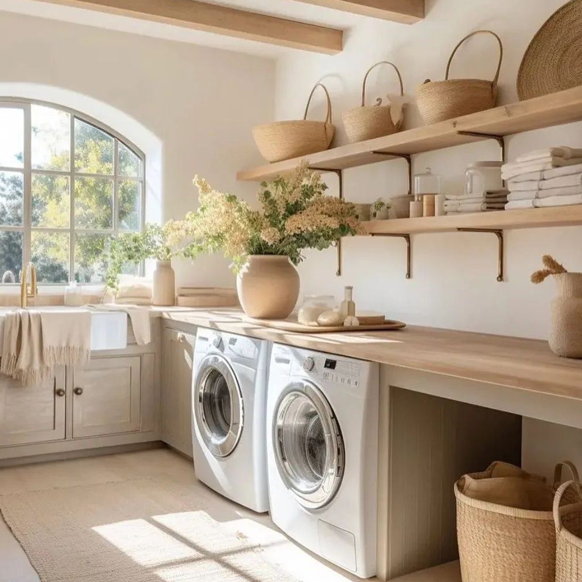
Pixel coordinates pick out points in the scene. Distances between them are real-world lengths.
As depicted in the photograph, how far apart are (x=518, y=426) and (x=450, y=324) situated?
2.28ft

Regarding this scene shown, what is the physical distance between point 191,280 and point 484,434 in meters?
2.57

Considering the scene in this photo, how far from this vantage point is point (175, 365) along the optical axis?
4.21 metres

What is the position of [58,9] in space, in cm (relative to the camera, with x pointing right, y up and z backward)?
(-130, 157, -426)

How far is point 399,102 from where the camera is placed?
3.77 m

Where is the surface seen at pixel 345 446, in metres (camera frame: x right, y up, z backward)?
(0.19, -0.55, -2.67)

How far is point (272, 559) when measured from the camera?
2800mm

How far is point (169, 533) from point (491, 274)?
1.75m

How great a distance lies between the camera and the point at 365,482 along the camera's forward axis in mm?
2597

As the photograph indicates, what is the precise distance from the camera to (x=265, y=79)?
5161 mm

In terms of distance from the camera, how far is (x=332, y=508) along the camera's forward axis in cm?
274

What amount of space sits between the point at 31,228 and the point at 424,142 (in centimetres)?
252

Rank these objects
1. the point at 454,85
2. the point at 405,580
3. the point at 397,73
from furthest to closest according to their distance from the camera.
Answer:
the point at 397,73 → the point at 454,85 → the point at 405,580

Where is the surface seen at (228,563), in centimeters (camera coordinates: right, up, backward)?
(-23, -99, -276)

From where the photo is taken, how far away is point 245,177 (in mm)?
4903

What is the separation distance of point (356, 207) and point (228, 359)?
1.04 m

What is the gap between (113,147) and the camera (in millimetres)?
4936

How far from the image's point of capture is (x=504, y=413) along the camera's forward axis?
2942 millimetres

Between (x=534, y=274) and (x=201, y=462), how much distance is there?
1.96 m

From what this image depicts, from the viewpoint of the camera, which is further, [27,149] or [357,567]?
[27,149]

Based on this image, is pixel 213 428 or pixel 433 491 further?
pixel 213 428

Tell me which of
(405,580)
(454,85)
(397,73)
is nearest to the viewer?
(405,580)

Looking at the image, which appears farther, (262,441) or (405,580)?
(262,441)
